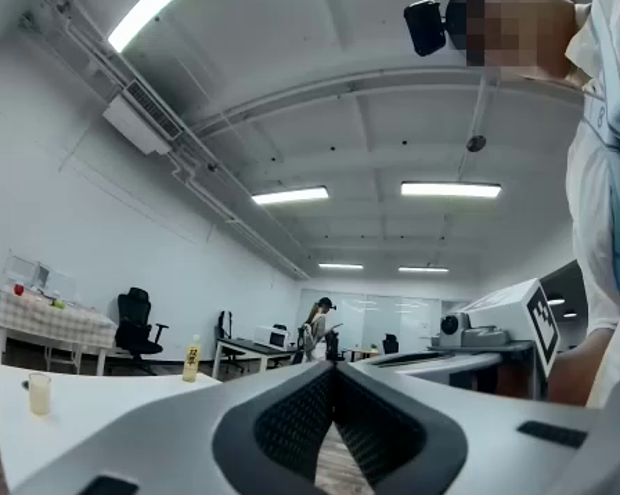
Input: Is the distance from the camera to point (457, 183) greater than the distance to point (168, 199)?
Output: no
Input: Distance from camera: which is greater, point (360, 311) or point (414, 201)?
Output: point (360, 311)
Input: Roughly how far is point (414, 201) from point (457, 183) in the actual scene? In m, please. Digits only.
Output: 1.75
